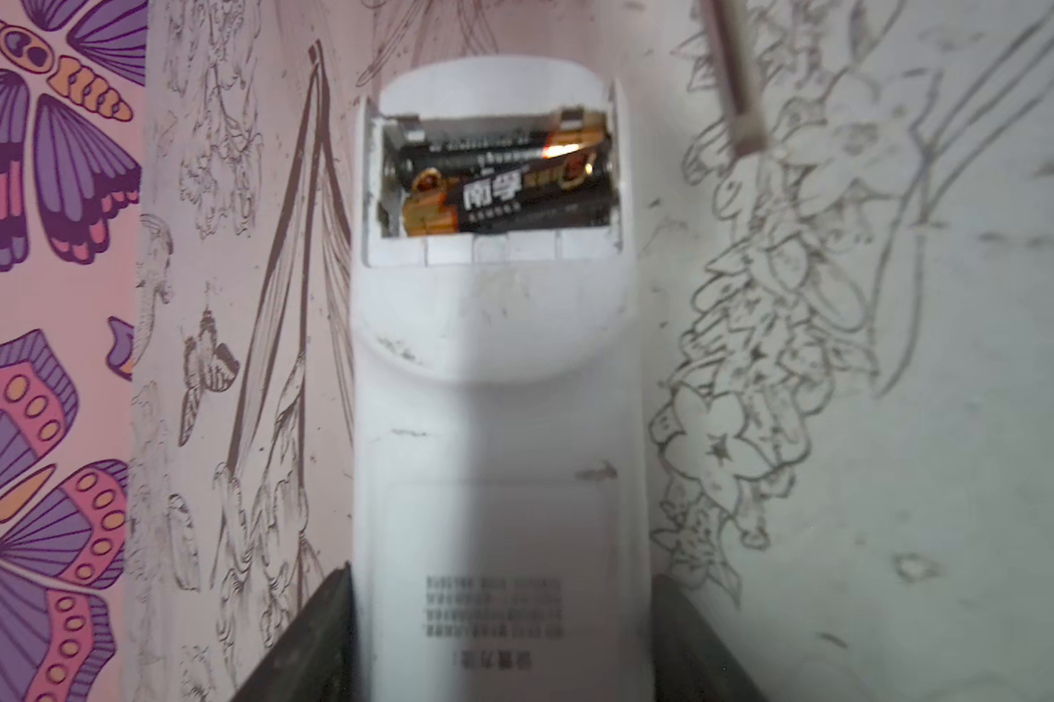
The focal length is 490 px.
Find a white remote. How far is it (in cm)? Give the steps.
Location: (493, 429)
Endpoints: (354, 417), (640, 410)
Apparent size = sqrt((640 - 354)^2 + (417 - 410)^2) = 286 px
Actual size ≈ 5.3 cm
Depth = focal length * actual size / apparent size = 490 * 5.3 / 286 = 9.1 cm
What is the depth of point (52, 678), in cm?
36.0
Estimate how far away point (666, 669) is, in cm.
7.9
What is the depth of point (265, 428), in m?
0.22
